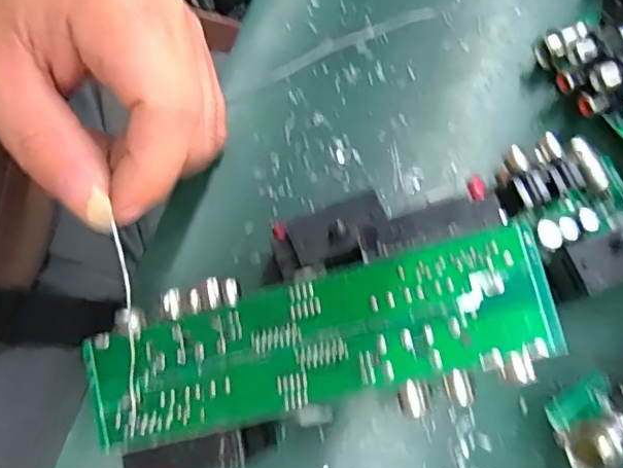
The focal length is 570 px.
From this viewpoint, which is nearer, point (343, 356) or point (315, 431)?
point (343, 356)

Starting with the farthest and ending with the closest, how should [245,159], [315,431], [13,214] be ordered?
[13,214]
[245,159]
[315,431]

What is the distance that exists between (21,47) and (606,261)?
0.197 m

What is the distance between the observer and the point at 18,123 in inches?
6.80

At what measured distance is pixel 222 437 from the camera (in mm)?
176

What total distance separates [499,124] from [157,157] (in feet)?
0.484

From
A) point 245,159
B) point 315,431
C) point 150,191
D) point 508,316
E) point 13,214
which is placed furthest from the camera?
point 13,214

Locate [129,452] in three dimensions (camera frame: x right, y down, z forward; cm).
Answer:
(-5.8, 6.9, 18.5)

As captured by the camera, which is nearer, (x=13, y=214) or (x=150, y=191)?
(x=150, y=191)

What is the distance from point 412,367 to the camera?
6.35 inches

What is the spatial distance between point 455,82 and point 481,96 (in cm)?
1.3

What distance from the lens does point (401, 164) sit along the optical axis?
23.7cm

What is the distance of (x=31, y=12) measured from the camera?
0.568 feet

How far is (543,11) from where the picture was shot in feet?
0.837

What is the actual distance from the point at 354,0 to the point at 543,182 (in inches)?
4.78

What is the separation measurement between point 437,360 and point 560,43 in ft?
0.487

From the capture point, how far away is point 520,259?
0.155m

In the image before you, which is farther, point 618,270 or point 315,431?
point 315,431

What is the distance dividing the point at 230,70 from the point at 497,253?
0.149 metres

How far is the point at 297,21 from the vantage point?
0.254m

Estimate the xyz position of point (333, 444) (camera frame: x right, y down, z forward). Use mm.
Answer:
(8, 77, 207)

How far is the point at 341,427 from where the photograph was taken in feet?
0.678

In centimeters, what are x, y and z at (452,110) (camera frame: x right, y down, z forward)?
(6.1, -5.3, 24.3)
